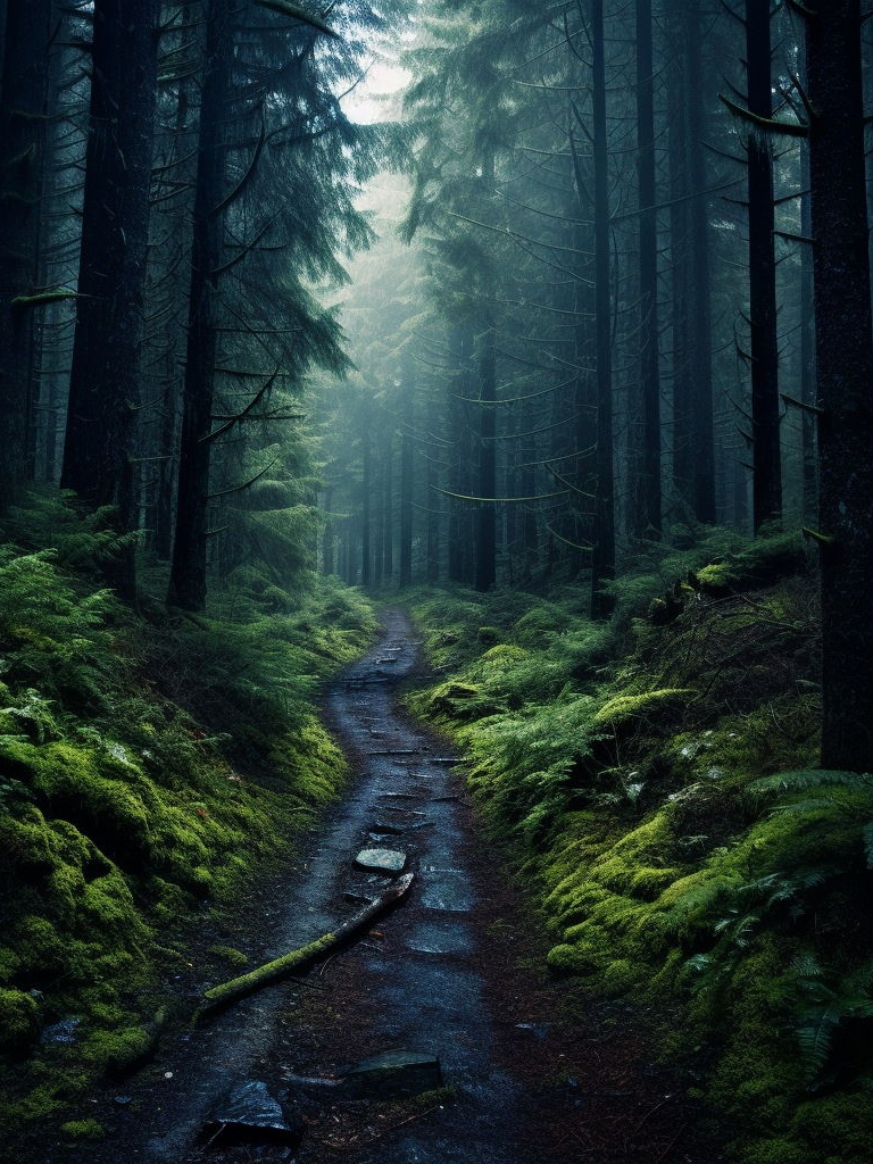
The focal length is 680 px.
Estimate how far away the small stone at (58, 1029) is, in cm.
350.6
